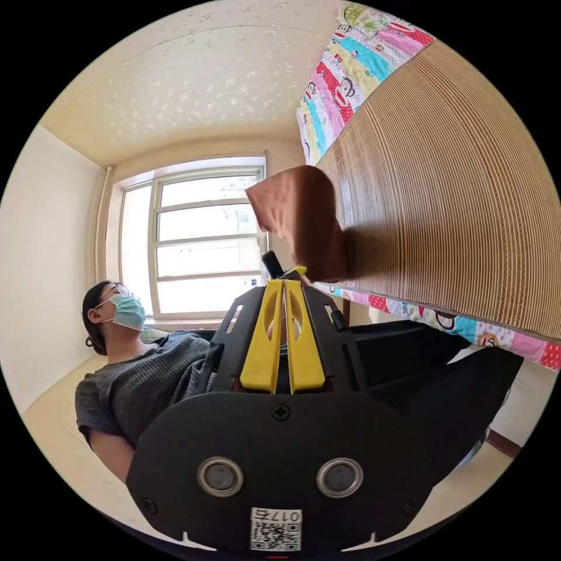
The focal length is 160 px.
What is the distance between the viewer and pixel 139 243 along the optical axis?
1.62 metres

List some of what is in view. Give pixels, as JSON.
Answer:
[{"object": "bamboo mat", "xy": [456, 193]}]

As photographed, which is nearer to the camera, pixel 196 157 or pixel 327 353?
pixel 327 353

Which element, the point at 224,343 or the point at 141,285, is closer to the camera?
the point at 224,343

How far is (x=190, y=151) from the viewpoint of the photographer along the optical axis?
135.8 centimetres

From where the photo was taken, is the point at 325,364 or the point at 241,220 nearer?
the point at 325,364

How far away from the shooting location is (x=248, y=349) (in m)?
0.07

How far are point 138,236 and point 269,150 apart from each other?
6.381ft

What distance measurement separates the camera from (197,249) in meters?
1.75

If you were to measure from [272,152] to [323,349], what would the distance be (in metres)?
2.10

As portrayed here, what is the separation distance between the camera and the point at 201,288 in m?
1.82

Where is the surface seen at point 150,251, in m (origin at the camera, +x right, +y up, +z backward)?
(-1.583, 0.434, -1.616)

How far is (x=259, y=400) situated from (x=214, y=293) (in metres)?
1.95

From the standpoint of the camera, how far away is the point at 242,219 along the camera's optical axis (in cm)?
176.6

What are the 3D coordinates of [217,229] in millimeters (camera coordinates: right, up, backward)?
(-721, 666, -1749)

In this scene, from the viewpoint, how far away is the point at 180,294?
1783 millimetres

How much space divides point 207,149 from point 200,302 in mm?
1836

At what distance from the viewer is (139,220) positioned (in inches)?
62.22
